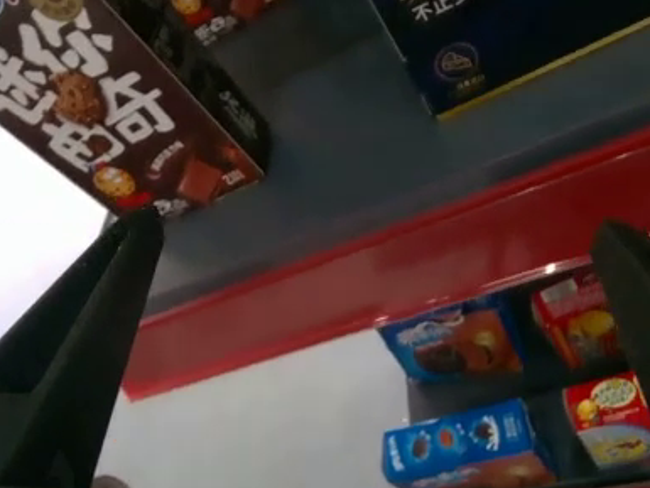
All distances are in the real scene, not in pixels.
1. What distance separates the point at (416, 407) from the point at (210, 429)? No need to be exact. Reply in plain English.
The point at (210, 429) lies at a distance from the point at (416, 407) of about 89 cm.
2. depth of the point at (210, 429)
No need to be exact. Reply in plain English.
From the lens, the point at (210, 429) is about 136 cm away.
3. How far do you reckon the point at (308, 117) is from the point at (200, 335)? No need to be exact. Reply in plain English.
In the real scene, the point at (308, 117) and the point at (200, 335) are separated by 12 cm, point to point.
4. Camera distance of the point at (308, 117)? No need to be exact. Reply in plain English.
The distance from the camera to the point at (308, 117) is 29 cm.
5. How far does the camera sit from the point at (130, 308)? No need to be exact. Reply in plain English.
Relative to the camera, the point at (130, 308) sits at a depth of 11 cm.
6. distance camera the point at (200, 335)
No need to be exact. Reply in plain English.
The range from the camera to the point at (200, 335) is 26 cm.
